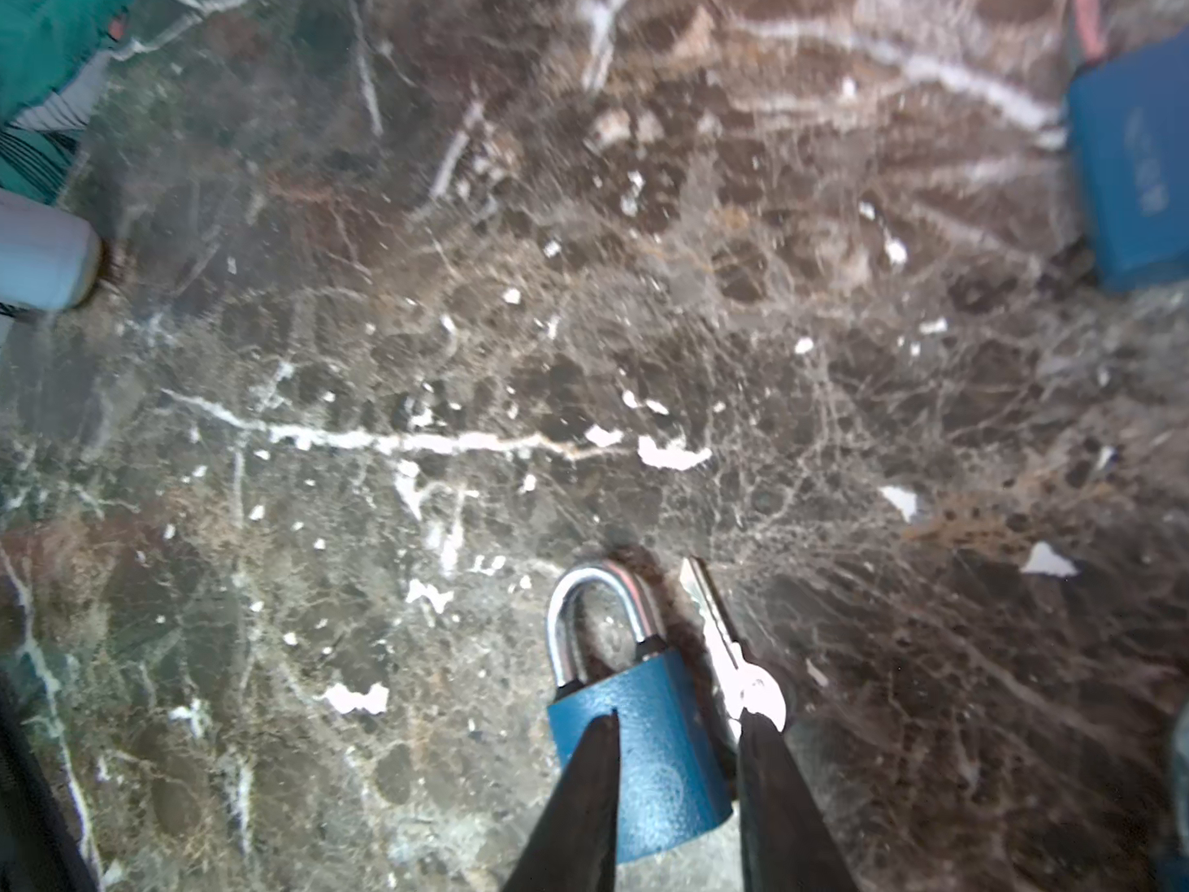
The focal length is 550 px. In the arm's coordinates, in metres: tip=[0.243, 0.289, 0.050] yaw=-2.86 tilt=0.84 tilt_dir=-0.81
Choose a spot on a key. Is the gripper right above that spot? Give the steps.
Key: pixel (735, 659)
Going straight down, the gripper lands at: (742, 701)
Offset right in the image ≈ -0.002 m
Offset up in the image ≈ 0.009 m
Image right, in the arm's axes = (cos(yaw), sin(yaw)) = (cos(-2.86), sin(-2.86)) = (-0.961, -0.278)
Image up, in the arm's axes = (-sin(yaw), cos(yaw)) = (0.278, -0.961)
Move = offset right × image right + offset up × image up = -0.002 × (-0.961, -0.278) + 0.009 × (0.278, -0.961) = (0.004, -0.008) m
Goal = tip + move = (0.243, 0.289) + (0.004, -0.008) = (0.247, 0.281) m
Length of the move = √(0.004² + (-0.008)²) = 0.009 m
Lined up (within 0.02 m)? 0.009 < 0.02, so yes
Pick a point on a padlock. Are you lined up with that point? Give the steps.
Padlock: pixel (642, 694)
Going straight down, the gripper lands at: (742, 701)
Offset right in the image ≈ -0.019 m
Offset up in the image ≈ 0.002 m
Image right, in the arm's axes = (cos(yaw), sin(yaw)) = (cos(-2.86), sin(-2.86)) = (-0.961, -0.278)
Image up, in the arm's axes = (-sin(yaw), cos(yaw)) = (0.278, -0.961)
Move = offset right × image right + offset up × image up = -0.019 × (-0.961, -0.278) + 0.002 × (0.278, -0.961) = (0.019, 0.003) m
Goal = tip + move = (0.243, 0.289) + (0.019, 0.003) = (0.262, 0.292) m
Length of the move = √(0.019² + 0.003²) = 0.019 m
Lined up (within 0.02 m)? 0.019 < 0.02, so yes
